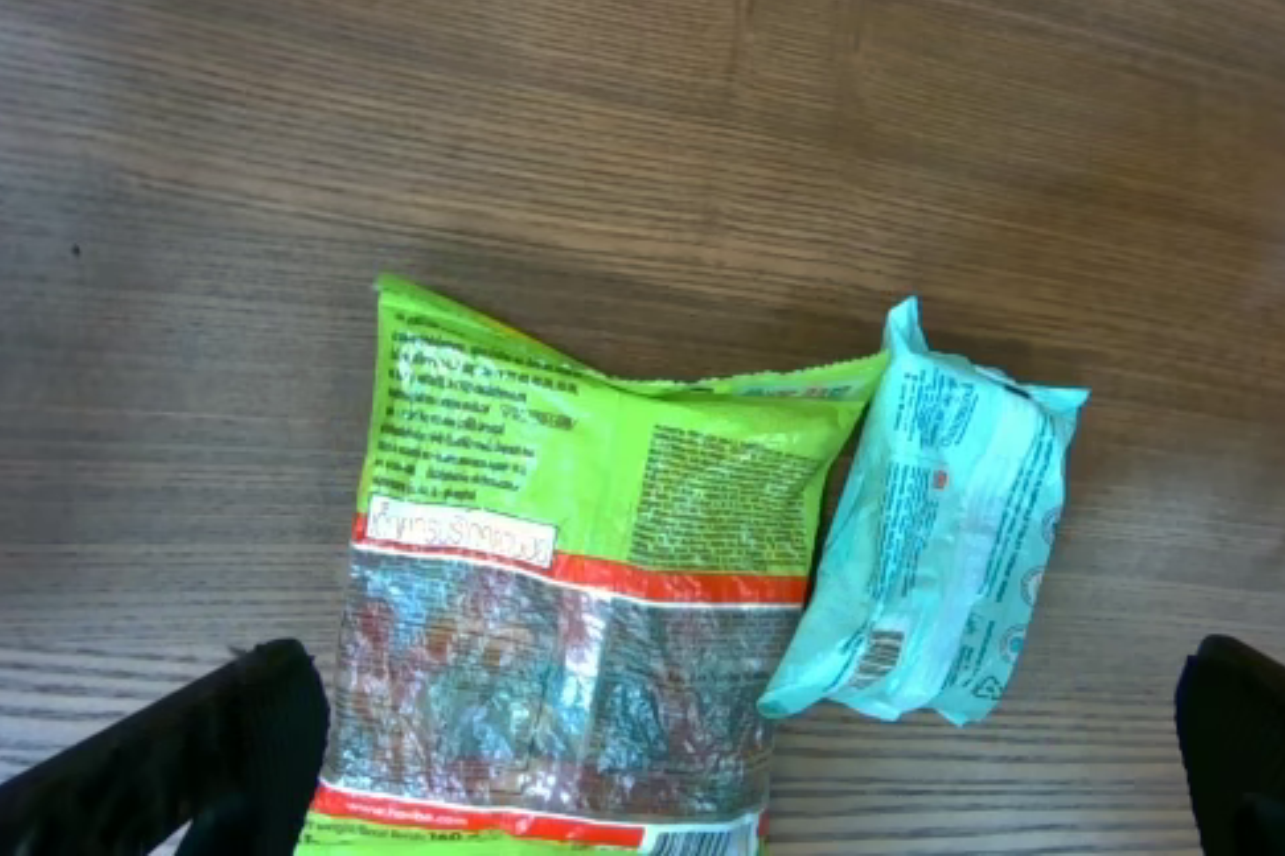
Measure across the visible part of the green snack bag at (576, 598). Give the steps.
Physical size ~ 12.2 cm
Edge pixels: (352, 567), (792, 629)
Size in the image = sqrt((792 - 352)**2 + (629 - 567)**2) = 444 px
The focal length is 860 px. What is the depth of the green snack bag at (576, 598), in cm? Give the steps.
Depth = focal length * physical size / size in the image = 860 * 12.2 / 444 = 23.6 cm
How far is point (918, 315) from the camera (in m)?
0.284
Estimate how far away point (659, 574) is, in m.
0.234
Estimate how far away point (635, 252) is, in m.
0.259
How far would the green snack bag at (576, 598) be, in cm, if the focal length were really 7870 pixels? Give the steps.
Depth = focal length * physical size / size in the image = 7870 * 12.2 / 444 = 216.2 cm
